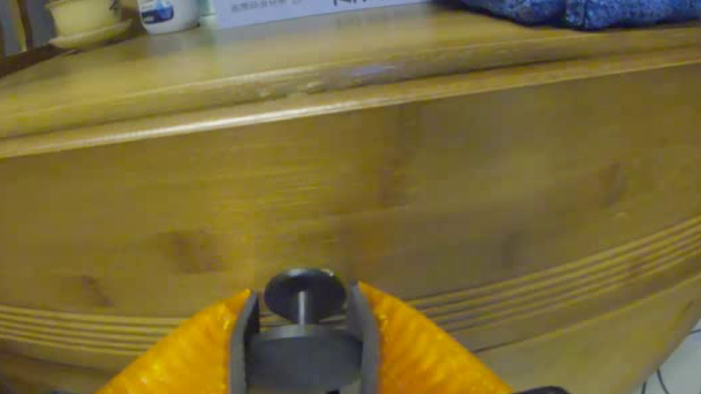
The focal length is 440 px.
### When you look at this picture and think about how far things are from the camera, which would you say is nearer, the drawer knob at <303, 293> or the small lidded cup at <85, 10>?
drawer knob

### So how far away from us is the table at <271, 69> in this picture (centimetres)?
12.6

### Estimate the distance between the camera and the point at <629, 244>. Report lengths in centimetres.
15.1

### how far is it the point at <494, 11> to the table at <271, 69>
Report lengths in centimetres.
11.6

